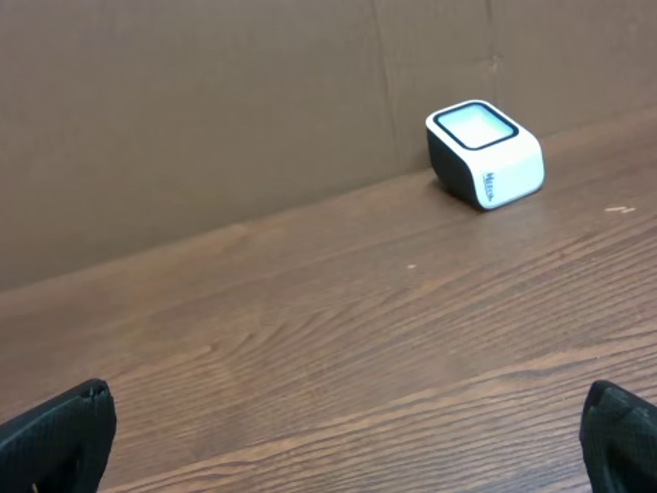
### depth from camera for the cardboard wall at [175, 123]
About 58.8 centimetres.

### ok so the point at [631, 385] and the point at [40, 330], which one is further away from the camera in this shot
The point at [40, 330].

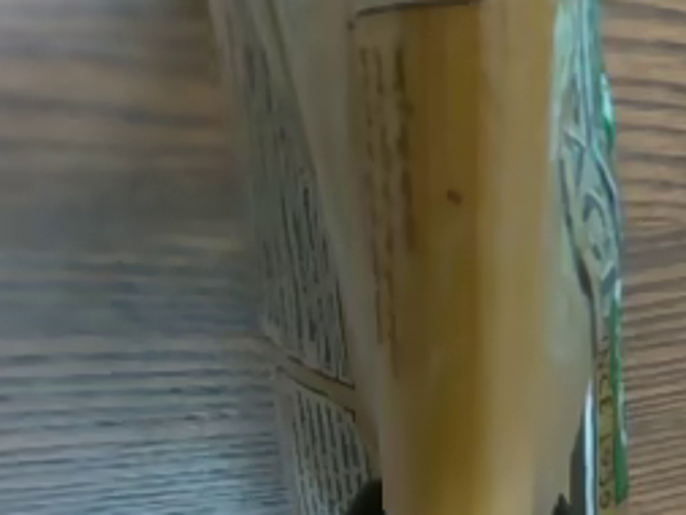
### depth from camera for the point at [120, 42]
About 18.4 centimetres.

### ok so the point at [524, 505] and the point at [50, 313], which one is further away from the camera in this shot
The point at [50, 313].

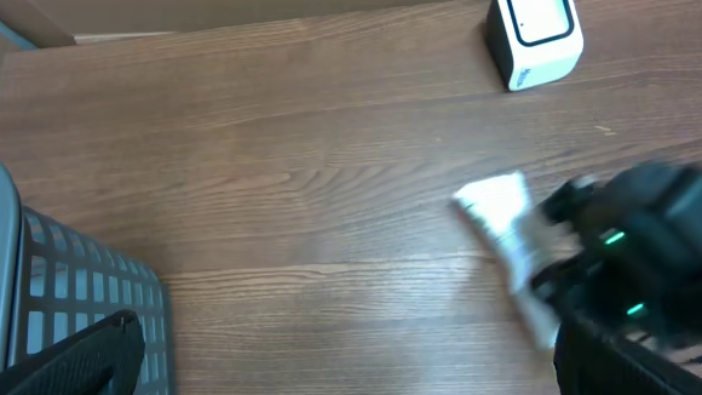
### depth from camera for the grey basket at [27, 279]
About 24.7 centimetres.

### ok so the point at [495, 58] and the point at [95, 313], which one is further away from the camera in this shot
The point at [495, 58].

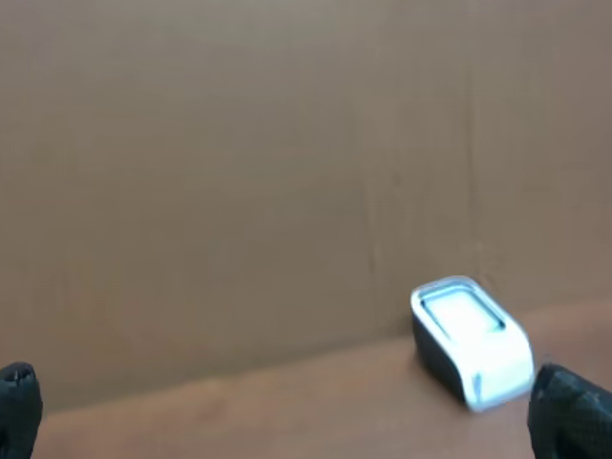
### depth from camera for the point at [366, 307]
About 66.0 centimetres.

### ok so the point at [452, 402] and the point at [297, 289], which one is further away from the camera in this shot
The point at [297, 289].

